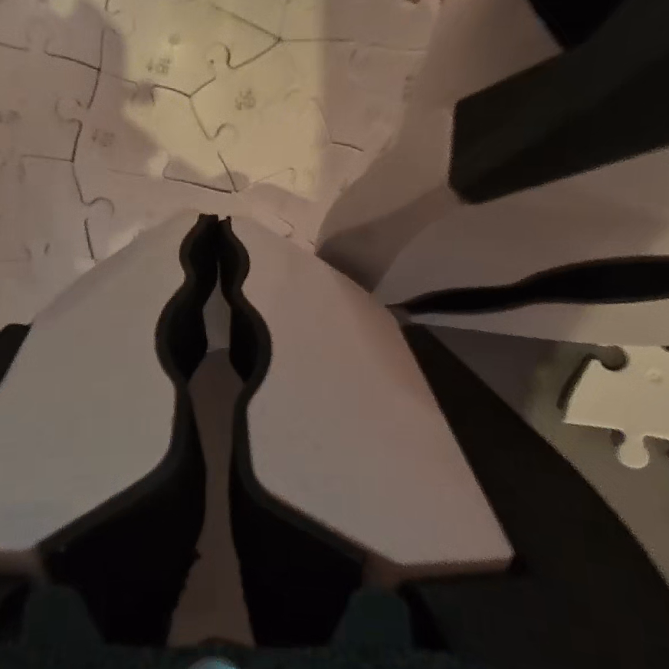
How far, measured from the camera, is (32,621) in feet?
0.183

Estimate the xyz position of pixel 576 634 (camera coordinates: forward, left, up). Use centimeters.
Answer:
(6.6, -2.1, -2.7)

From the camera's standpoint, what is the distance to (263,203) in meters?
0.146

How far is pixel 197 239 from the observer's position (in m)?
0.111

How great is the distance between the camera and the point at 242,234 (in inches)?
4.49

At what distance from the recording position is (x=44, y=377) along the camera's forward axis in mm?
80

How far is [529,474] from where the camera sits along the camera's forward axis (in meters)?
0.080

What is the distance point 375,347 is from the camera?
0.094m

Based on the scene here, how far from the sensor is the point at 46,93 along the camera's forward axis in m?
0.124

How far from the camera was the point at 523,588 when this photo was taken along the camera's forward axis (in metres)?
0.069
